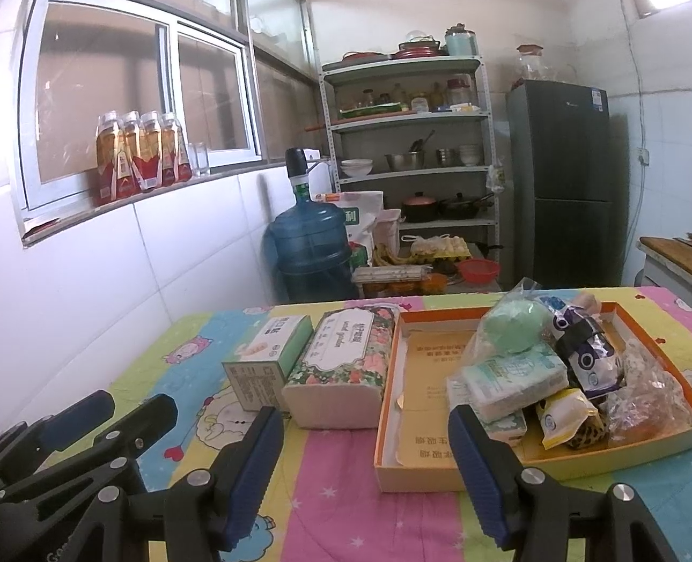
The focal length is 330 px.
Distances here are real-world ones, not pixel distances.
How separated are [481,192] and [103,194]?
7.201 ft

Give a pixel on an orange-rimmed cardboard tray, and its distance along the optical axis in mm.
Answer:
[586, 468], 158 mm

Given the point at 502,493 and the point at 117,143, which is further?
the point at 117,143

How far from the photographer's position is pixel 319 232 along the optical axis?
1.09m

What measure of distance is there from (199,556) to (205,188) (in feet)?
2.87

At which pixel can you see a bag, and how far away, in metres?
[514,323], 0.230 metres

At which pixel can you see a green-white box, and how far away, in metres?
[264,353], 0.297 metres

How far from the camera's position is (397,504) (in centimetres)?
19.1

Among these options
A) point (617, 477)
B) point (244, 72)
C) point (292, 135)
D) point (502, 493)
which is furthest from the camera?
point (292, 135)

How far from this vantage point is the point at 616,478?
149mm

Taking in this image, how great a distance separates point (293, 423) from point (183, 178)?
65.3cm

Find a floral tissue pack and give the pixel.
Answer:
[342, 374]

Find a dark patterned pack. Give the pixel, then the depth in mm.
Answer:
(586, 355), 219 mm

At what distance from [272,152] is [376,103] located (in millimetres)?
1101

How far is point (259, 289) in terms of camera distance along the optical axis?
1.04 m

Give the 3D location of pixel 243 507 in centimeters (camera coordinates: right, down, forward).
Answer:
(-2.8, 5.8, 6.8)

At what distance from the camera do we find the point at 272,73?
155.5cm

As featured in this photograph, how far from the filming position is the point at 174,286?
0.65 meters

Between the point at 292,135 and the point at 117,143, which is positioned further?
the point at 292,135

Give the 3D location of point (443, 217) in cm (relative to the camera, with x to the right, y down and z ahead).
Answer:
(61.6, -41.9, 202.8)

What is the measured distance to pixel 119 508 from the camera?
53 mm

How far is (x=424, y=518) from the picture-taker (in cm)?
17.5
